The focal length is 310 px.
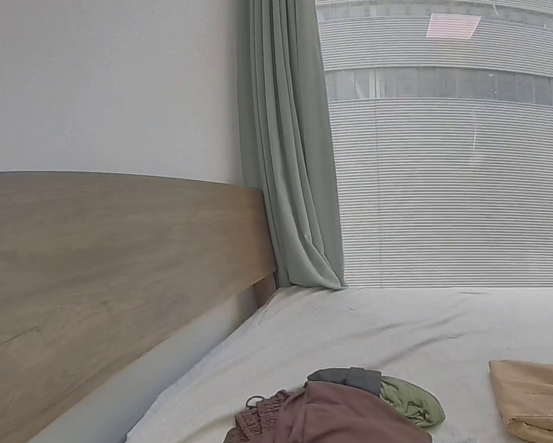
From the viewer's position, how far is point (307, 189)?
139.7 centimetres

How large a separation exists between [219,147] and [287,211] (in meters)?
0.38

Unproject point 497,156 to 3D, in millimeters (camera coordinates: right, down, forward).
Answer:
(1041, -386, 1315)

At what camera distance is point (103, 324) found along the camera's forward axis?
1.882 feet

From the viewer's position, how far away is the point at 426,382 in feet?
1.75

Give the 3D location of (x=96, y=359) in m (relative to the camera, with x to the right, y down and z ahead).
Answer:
(-0.351, 0.230, 0.532)

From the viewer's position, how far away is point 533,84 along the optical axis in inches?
49.25

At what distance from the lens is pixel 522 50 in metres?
1.27

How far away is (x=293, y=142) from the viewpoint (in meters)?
1.38

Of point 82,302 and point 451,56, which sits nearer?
point 82,302

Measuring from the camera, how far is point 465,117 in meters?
1.36

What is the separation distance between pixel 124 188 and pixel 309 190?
840 mm

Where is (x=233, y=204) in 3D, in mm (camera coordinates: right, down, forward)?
(-160, -63, 1207)

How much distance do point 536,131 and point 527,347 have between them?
1.23 metres

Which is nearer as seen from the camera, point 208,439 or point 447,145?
point 208,439

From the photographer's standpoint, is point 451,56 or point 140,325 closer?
point 140,325

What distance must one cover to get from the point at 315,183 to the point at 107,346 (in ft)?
3.46

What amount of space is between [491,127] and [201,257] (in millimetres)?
1430

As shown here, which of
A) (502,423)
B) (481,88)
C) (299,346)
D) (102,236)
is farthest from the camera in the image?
(481,88)

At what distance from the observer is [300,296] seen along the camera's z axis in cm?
125.9

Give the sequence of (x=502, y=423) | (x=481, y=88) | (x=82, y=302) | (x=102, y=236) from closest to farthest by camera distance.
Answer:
(x=502, y=423) < (x=82, y=302) < (x=102, y=236) < (x=481, y=88)

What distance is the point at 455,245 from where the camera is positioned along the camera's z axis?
1369 millimetres

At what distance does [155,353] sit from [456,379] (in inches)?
27.73
